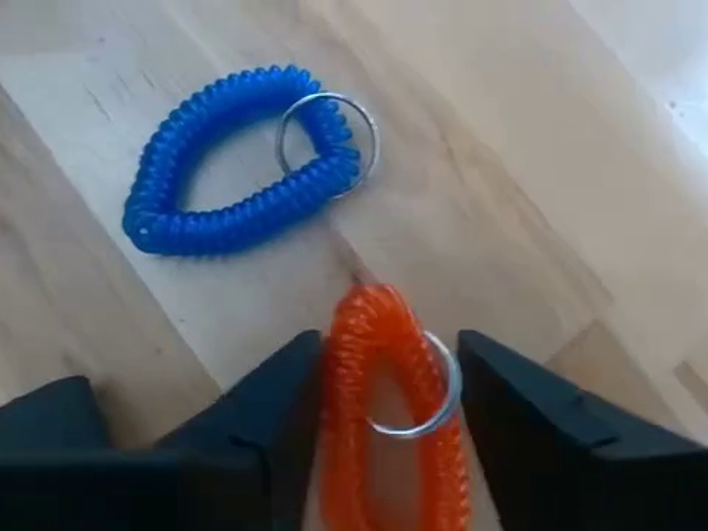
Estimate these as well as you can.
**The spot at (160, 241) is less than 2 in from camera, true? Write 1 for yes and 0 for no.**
0

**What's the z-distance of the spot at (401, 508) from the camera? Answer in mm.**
96 mm

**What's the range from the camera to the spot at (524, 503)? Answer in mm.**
75 mm

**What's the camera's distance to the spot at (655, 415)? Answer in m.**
0.109 m

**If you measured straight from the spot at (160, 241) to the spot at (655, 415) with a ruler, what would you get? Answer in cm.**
11.6 cm

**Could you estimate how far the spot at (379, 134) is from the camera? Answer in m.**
0.111 m

